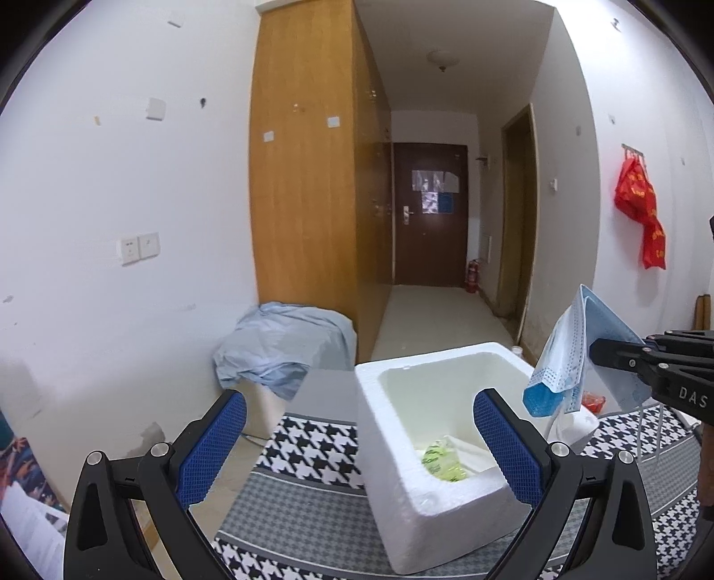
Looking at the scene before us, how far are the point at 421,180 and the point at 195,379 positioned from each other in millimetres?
3516

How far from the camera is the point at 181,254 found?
3.004 feet

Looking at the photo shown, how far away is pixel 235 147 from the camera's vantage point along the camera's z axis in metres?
1.13

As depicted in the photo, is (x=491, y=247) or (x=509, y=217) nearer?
(x=509, y=217)

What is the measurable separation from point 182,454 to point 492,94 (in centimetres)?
359.8

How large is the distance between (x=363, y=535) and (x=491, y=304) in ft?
10.19

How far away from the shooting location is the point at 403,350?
7.097 ft

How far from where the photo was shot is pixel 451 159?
320.5 centimetres

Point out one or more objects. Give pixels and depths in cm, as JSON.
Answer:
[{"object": "mask", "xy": [576, 353], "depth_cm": 11.5}, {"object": "cloth-covered bin", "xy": [286, 348], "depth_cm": 114.5}, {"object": "green-printed packet", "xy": [440, 460], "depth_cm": 24.4}, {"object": "houndstooth cloth", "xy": [313, 451], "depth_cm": 35.2}, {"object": "white foam box", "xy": [402, 451], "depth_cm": 16.6}]

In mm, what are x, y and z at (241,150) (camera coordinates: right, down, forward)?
(-623, -848, 1178)

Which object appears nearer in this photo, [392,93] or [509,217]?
[509,217]

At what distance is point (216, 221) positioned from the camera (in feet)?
3.62

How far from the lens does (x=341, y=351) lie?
133.0 centimetres

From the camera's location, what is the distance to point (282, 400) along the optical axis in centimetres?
111.6

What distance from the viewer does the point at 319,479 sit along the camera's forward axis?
30.5cm

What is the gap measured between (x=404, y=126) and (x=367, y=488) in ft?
13.26

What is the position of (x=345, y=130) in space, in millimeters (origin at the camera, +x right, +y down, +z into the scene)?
(-70, -884, 1138)

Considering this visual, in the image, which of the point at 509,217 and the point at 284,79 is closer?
the point at 284,79
